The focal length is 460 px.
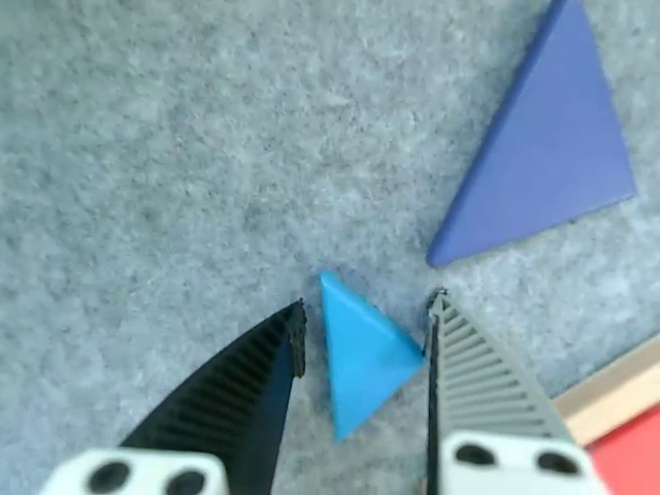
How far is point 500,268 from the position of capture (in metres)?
0.117

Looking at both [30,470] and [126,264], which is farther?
[30,470]

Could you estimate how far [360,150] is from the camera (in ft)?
0.361

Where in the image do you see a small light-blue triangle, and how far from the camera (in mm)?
(360,357), 117 mm

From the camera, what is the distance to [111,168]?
11.3 centimetres

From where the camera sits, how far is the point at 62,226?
0.388 ft

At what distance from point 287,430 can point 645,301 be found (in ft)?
0.331

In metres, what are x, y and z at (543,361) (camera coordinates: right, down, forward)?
(0.057, 0.030, 0.124)

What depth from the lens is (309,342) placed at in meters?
0.126

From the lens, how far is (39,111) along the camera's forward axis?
11.0 centimetres

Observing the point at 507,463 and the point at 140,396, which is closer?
the point at 507,463

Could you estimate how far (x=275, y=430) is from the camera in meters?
0.105

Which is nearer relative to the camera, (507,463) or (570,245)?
(507,463)

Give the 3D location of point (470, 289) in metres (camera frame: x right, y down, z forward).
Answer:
(0.036, 0.011, 0.119)

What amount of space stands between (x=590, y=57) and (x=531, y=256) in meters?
0.046

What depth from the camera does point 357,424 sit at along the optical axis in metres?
0.124

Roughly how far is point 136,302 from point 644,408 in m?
0.132

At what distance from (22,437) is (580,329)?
0.162 m
